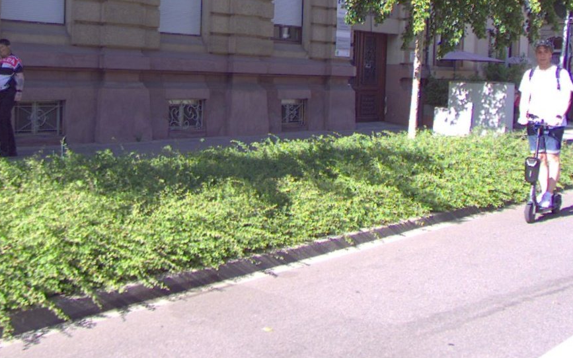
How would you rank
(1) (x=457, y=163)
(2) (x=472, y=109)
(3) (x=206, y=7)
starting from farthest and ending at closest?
(2) (x=472, y=109)
(3) (x=206, y=7)
(1) (x=457, y=163)

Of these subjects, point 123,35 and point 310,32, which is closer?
point 123,35

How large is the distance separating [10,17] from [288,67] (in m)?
6.81

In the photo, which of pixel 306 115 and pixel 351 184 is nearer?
pixel 351 184

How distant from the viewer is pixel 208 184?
22.0ft

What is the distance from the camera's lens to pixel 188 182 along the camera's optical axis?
6.72 m

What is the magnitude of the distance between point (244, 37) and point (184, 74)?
5.55 feet

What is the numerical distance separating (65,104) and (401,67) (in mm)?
10933

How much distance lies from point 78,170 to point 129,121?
5.81 m

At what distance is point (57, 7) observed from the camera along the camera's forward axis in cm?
1102

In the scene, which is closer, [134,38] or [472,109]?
[134,38]

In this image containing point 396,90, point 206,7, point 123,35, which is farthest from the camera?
point 396,90

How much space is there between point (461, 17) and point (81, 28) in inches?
281

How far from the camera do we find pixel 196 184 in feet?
22.0

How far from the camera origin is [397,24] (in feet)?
61.6

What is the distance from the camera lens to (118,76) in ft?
38.6

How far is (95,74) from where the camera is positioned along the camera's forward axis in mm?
11543

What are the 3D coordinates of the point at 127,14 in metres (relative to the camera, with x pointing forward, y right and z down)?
(11.64, -2.92, -2.90)

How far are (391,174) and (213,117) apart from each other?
20.1ft

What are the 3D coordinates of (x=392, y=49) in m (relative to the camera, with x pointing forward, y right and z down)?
(19.25, 2.99, -3.56)

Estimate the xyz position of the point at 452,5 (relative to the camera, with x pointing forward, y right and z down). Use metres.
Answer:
(11.57, 2.79, -2.86)

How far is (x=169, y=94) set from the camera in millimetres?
12770

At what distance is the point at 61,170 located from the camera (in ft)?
19.9
